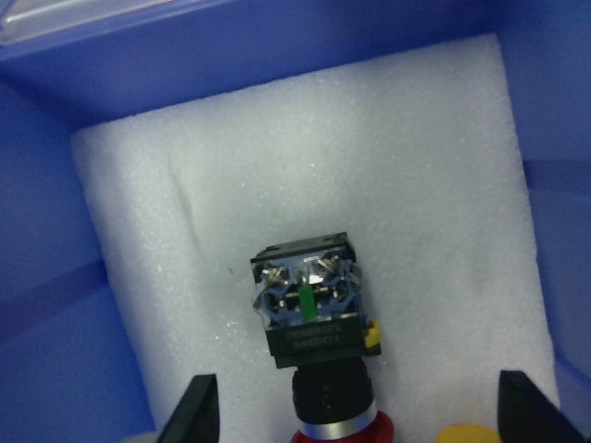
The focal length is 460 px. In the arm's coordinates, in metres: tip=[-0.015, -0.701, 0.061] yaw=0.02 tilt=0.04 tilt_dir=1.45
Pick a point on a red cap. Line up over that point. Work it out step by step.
Red cap: pixel (374, 440)
Going straight down, the gripper lands at: (354, 383)
Error right in the picture ≈ 0.007 m
Error up in the picture ≈ -0.021 m
Picture right, in the arm's axes = (cos(yaw), sin(yaw)) = (cos(0.02), sin(0.02)) = (1.000, 0.020)
Picture up, in the arm's axes = (-sin(yaw), cos(yaw)) = (-0.020, 1.000)
Move = error right · picture right + error up · picture up = 0.007 · (1.000, 0.020) + (-0.021) · (-0.020, 1.000) = (0.007, -0.021) m
Target = tip + move = (-0.015, -0.701) + (0.007, -0.021) = (-0.008, -0.722) m
Length of the move = √(0.007² + (-0.021)²) = 0.022 m
Already lined up (within 0.02 m)? 0.022 ≥ 0.02, so no
